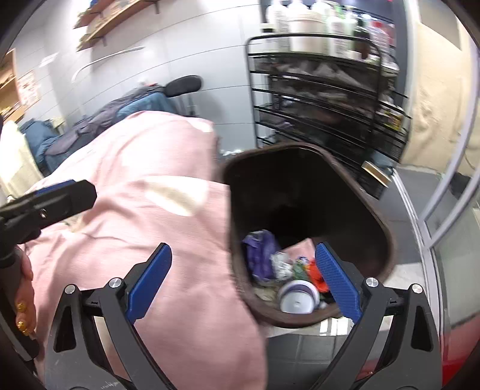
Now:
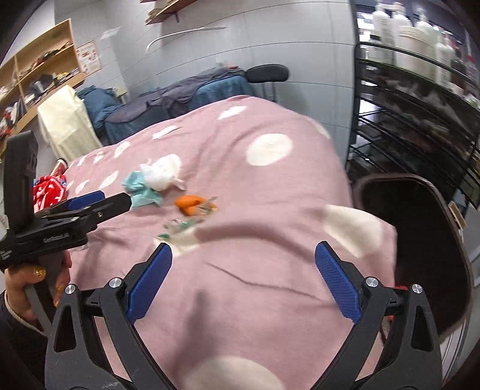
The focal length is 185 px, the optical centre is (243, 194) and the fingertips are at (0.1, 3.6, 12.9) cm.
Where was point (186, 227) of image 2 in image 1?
[78, 217]
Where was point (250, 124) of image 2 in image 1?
[133, 134]
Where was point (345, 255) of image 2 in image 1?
[159, 211]
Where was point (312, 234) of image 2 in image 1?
[132, 199]
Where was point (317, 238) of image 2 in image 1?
[135, 201]
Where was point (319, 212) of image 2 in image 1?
[142, 183]
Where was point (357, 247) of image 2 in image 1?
[184, 208]
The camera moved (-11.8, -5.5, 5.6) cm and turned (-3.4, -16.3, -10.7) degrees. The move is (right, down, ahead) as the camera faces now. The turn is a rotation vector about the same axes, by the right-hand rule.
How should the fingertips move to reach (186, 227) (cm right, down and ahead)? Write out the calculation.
In image 1: (78, 217)
Lens distortion: too large to triangulate
Depth ≈ 19.4 cm
Right of the camera ≈ -6.3 cm
Down from the camera ≈ 3.7 cm
Offset = (right, down, depth) - fingertips = (-6.3, 3.7, 19.4) - (0.1, 3.6, 12.9) = (-6.4, 0.1, 6.5) cm
Between the fingers? no
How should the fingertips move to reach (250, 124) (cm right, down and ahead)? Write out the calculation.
In image 1: (133, 134)
Lens distortion: too large to triangulate
Depth ≈ 30.9 cm
Right of the camera ≈ 1.2 cm
Down from the camera ≈ -12.2 cm
Offset = (right, down, depth) - fingertips = (1.2, -12.2, 30.9) - (0.1, 3.6, 12.9) = (1.1, -15.8, 18.0) cm
Between the fingers? no
